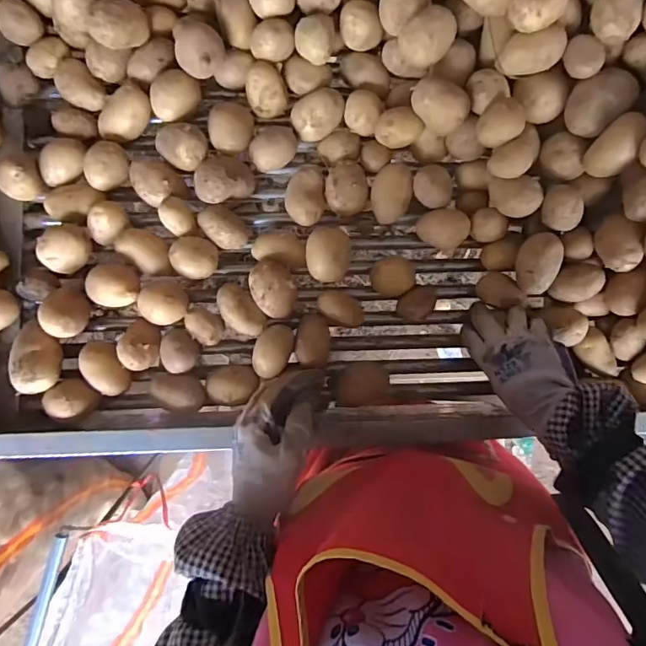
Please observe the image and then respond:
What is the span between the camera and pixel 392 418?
0.540 m

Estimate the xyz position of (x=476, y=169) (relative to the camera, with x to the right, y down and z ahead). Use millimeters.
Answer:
(182, -182, 538)

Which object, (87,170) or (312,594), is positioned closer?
(312,594)

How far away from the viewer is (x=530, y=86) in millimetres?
483

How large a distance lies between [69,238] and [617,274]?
607 mm

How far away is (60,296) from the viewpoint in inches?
20.56

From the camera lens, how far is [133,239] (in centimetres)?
52.9

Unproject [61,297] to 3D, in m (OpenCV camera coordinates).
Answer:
(-0.285, -0.029, 0.522)

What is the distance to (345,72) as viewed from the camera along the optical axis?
0.542m

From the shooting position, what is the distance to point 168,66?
523 mm

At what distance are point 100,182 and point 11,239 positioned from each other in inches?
5.18

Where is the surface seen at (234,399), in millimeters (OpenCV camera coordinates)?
(-97, 83, 524)

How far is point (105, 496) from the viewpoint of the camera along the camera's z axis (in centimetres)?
119.0

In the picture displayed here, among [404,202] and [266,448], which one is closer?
[266,448]

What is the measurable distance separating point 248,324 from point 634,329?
43.1 cm

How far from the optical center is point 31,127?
571mm

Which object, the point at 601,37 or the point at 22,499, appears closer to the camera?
the point at 601,37

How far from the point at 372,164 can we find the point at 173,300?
0.276 m

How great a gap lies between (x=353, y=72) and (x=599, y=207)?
1.043ft

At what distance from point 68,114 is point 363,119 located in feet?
1.106

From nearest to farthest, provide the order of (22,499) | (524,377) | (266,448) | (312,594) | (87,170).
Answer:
1. (312,594)
2. (266,448)
3. (524,377)
4. (87,170)
5. (22,499)

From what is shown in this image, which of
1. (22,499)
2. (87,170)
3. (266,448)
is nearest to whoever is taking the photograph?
(266,448)

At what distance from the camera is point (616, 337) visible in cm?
52.7
